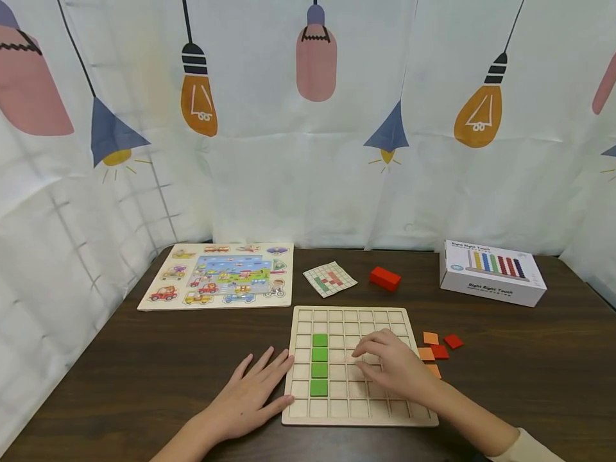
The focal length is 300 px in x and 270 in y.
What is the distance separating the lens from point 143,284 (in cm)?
65.3

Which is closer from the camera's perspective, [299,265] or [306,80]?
[306,80]

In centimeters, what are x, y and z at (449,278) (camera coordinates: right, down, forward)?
(30.2, 11.2, 62.1)

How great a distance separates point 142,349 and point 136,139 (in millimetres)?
436

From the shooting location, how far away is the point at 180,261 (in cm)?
71.5

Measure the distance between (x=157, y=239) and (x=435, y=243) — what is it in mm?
704

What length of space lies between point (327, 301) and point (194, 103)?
50.3 cm

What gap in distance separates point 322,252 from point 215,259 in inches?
10.29

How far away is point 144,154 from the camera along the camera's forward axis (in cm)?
62.9

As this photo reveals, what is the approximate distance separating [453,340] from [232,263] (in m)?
0.496

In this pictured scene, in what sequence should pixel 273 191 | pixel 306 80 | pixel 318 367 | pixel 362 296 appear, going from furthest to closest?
pixel 273 191 → pixel 362 296 → pixel 306 80 → pixel 318 367

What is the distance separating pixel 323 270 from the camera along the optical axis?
695 mm

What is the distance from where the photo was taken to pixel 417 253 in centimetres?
77.7

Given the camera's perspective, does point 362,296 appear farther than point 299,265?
No

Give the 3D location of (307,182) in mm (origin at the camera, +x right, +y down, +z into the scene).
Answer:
(-1, -124, 685)

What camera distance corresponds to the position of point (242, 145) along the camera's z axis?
24.24 inches

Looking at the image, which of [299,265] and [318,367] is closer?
[318,367]

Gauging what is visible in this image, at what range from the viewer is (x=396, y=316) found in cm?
57.4

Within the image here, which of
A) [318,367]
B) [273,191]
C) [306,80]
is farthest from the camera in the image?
[273,191]

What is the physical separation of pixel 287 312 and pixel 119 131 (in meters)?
0.500

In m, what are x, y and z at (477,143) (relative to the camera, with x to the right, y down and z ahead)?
(0.332, -0.191, 0.567)

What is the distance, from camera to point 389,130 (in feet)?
1.861

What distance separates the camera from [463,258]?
64.5 cm
